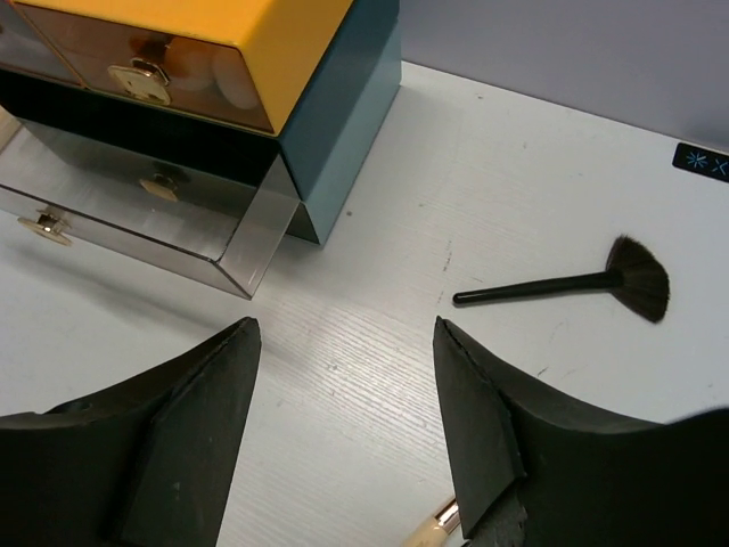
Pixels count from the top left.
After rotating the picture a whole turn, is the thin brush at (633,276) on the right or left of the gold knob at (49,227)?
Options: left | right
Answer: right
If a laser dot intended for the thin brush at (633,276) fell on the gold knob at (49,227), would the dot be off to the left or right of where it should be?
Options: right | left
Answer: left
